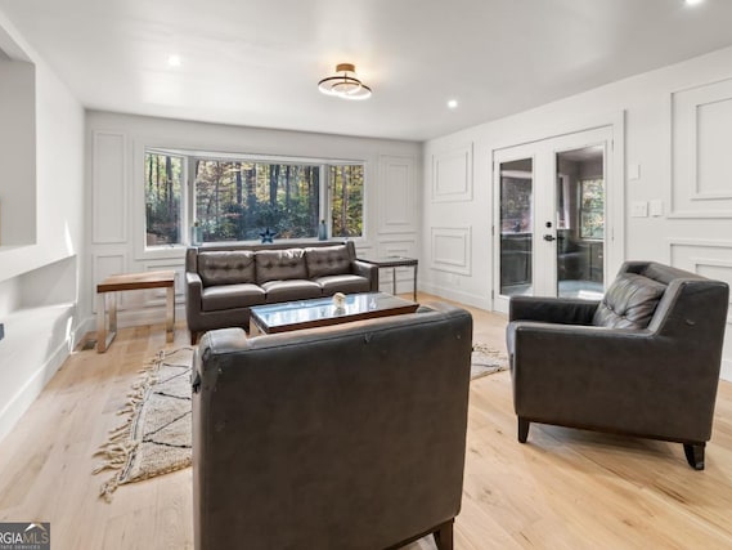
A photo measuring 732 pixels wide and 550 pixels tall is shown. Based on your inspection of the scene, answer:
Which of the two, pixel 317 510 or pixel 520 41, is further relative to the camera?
pixel 520 41

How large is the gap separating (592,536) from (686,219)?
2.63 meters

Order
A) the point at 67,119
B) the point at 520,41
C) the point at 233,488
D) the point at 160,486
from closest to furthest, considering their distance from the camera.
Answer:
the point at 233,488 → the point at 160,486 → the point at 520,41 → the point at 67,119

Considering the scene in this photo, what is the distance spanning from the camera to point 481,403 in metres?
2.61

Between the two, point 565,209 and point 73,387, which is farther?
point 565,209

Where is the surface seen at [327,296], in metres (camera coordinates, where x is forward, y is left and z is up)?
(4.37, 0.39, -0.22)

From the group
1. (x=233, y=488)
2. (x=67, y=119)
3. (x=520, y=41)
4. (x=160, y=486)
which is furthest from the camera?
(x=67, y=119)

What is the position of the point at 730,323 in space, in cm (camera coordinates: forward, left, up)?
(288, -256, -34)

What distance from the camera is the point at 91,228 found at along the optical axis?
14.6 feet

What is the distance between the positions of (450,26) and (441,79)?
95 centimetres

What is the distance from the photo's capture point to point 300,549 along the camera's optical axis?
1.10 metres

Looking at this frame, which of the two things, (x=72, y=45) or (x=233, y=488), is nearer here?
(x=233, y=488)

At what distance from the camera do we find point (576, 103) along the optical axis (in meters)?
3.89

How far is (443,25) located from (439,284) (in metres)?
3.95

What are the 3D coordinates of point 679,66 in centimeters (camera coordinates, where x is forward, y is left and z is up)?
(308, -235, 156)

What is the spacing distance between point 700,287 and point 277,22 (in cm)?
257

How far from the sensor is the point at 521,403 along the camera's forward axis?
202 cm

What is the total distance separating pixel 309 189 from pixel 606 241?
367 cm

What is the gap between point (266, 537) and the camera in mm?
1053

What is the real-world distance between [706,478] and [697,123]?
249 centimetres

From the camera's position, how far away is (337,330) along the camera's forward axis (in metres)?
1.09

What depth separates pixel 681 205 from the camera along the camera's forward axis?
3.12 metres

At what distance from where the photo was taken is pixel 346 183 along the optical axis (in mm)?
5934
